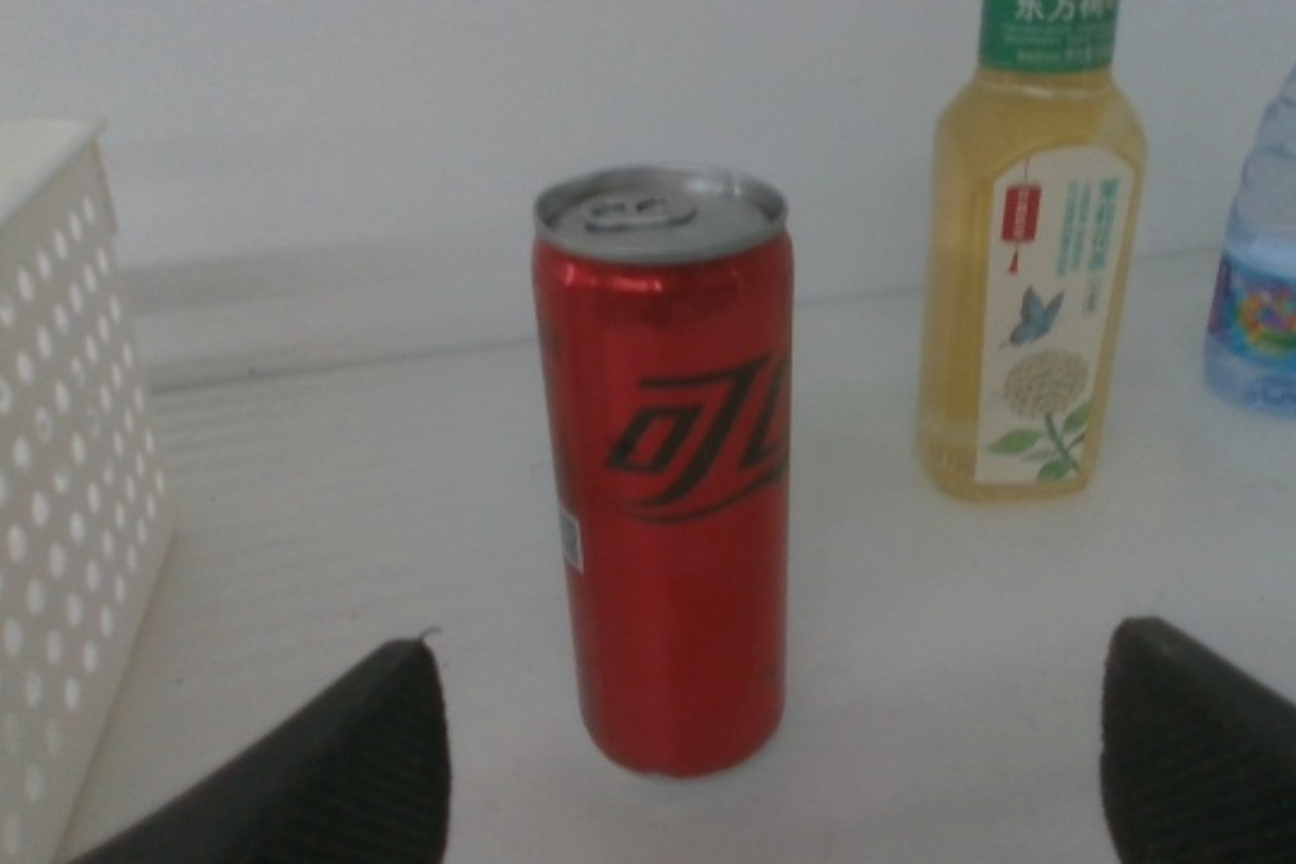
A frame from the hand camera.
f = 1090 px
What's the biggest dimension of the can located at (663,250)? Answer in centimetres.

Approx. 15.3 cm.

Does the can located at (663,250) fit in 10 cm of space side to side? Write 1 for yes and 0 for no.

1

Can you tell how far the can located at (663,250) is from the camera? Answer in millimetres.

Approx. 207 mm.

